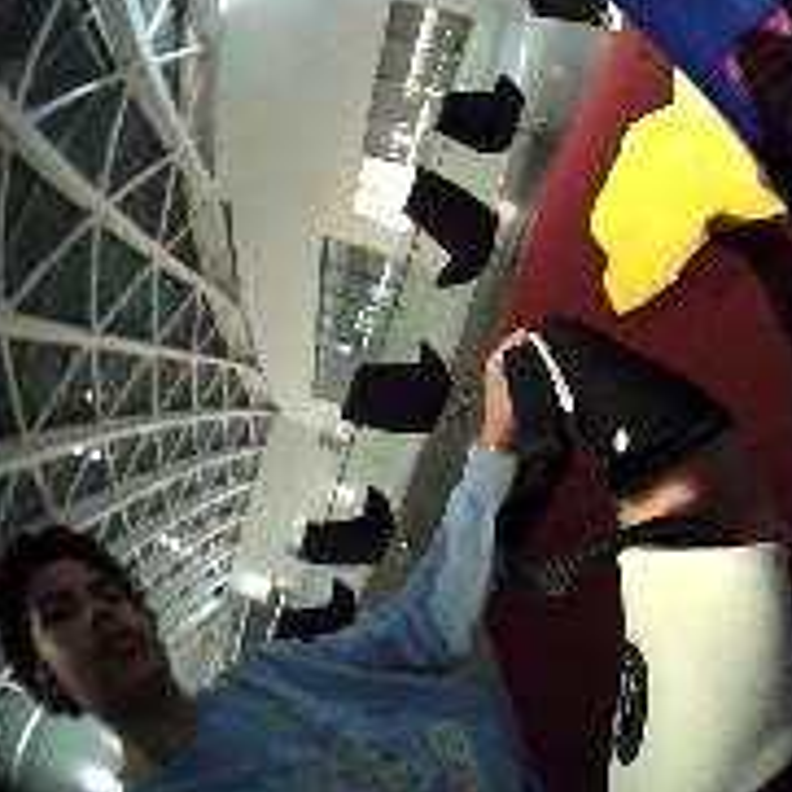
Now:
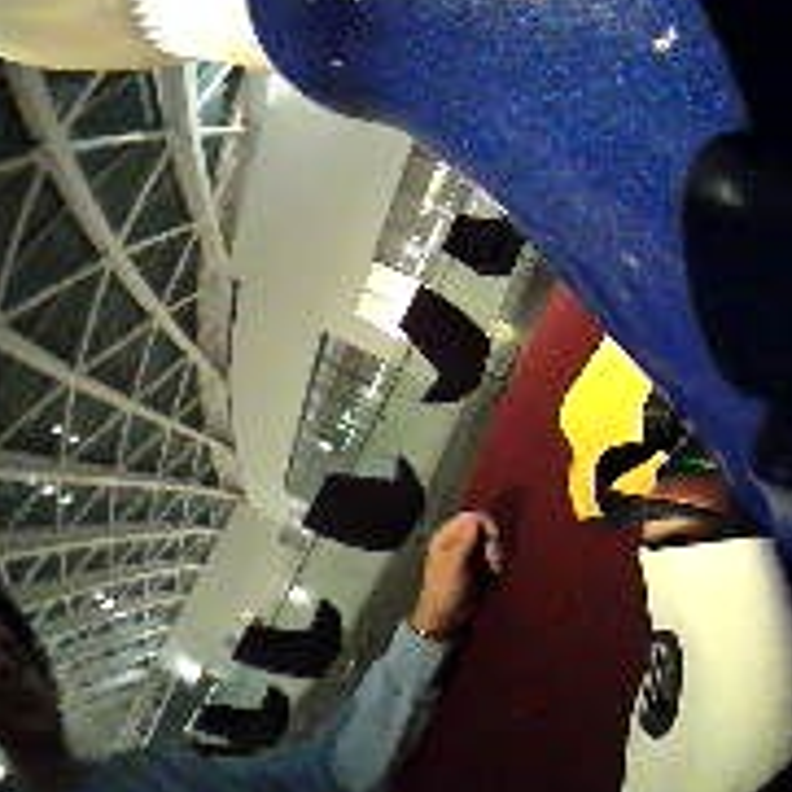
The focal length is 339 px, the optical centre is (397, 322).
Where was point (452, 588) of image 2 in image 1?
[510, 404]
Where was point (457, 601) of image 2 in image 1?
[517, 415]
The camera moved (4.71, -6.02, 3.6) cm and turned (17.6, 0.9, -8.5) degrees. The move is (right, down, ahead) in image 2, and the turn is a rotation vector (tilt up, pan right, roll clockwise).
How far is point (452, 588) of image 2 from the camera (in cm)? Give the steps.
In image 1: (510, 404)
Lens distortion: too large to triangulate
Depth by eye ≈ 30.3 cm
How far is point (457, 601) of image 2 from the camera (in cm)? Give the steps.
In image 1: (517, 415)
Lens distortion: too large to triangulate
Depth by eye ≈ 29.5 cm
